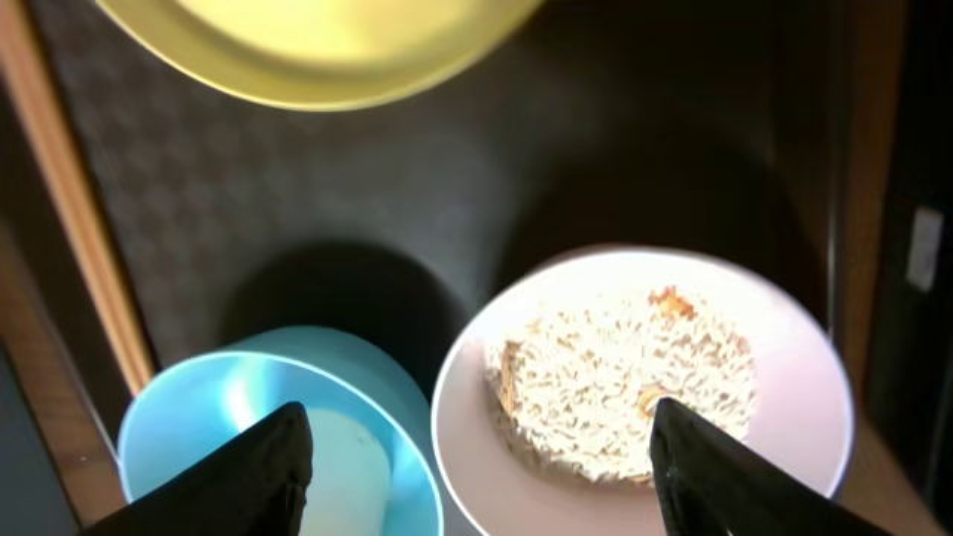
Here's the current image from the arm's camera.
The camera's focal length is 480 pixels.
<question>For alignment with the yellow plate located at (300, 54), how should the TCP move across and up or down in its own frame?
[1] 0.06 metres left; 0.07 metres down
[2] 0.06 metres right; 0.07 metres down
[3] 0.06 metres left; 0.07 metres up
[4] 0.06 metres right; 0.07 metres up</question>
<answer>3</answer>
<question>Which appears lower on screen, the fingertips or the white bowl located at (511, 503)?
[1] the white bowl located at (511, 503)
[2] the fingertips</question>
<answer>1</answer>
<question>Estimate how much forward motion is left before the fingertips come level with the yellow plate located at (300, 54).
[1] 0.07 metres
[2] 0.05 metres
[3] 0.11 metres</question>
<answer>3</answer>
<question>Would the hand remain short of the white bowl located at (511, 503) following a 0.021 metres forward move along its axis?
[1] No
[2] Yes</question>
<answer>2</answer>
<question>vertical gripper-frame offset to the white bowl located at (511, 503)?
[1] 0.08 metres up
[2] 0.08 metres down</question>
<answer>2</answer>
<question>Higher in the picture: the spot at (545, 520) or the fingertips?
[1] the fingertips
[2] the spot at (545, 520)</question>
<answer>1</answer>
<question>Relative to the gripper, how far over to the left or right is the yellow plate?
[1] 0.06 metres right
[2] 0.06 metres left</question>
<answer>2</answer>
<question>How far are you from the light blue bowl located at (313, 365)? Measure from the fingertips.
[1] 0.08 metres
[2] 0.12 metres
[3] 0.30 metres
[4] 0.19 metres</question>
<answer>1</answer>
